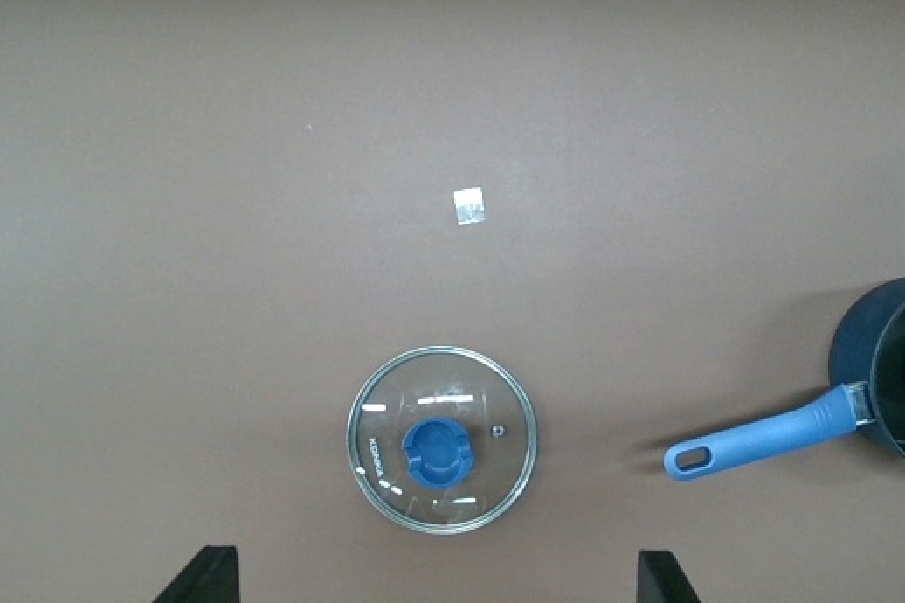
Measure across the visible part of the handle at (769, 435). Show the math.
Physical span ≈ 15.9 cm
Opposite edges: (668, 472), (854, 405)
Span in the image = √((854 - 668)² + (472 - 405)²) = 198 px
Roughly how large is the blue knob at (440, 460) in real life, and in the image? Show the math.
Physical span ≈ 6.0 cm
Opposite edges: (429, 418), (447, 485)
Span in the image = √((447 - 429)² + (485 - 418)²) = 69 px
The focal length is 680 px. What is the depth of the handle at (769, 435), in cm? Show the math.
Depth = focal length × physical span / span in the image = 680 × 15.9 / 198 = 54.6 cm
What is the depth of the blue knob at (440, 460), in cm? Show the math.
Depth = focal length × physical span / span in the image = 680 × 6.0 / 69 = 59.1 cm
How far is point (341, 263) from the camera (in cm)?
61.3
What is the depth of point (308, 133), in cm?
60.8
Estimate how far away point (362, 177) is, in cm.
60.9
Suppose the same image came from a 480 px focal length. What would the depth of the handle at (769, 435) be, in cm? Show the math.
Depth = focal length × physical span / span in the image = 480 × 15.9 / 198 = 38.5 cm
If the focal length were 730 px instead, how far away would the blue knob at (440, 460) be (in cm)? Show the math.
Depth = focal length × physical span / span in the image = 730 × 6.0 / 69 = 63.5 cm
